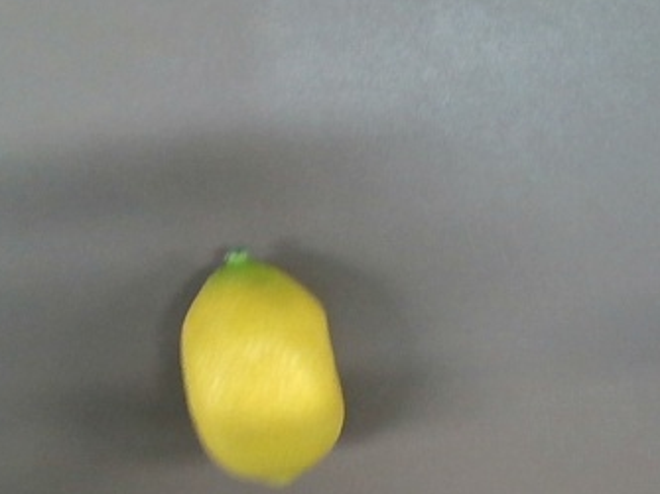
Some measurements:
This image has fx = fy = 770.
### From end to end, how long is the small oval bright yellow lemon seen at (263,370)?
approx. 9.8 cm

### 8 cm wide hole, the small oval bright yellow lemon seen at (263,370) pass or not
yes

